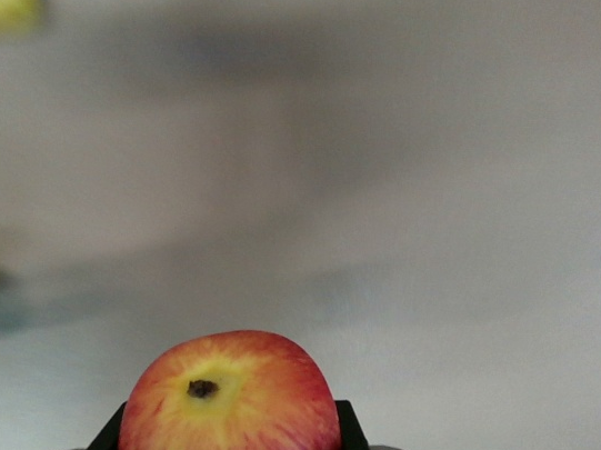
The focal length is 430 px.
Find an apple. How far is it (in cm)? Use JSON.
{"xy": [230, 426], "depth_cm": 10.3}
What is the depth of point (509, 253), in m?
0.200
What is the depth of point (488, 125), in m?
0.161
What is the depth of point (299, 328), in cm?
22.2
